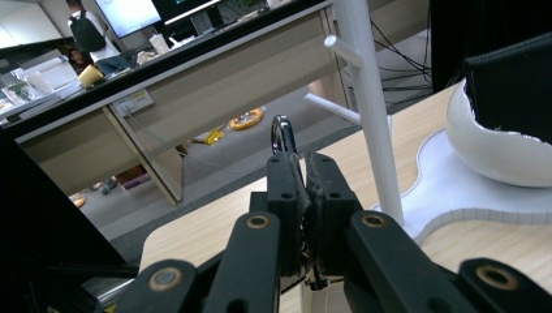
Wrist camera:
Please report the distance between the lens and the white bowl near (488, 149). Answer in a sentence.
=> It's roughly 0.244 metres from the lens.
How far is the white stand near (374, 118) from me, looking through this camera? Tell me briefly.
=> 0.219 metres, roughly.
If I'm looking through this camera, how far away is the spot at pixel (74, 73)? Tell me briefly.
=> 1.717 metres.
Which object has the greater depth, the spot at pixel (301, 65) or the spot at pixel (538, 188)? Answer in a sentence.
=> My answer is the spot at pixel (301, 65).
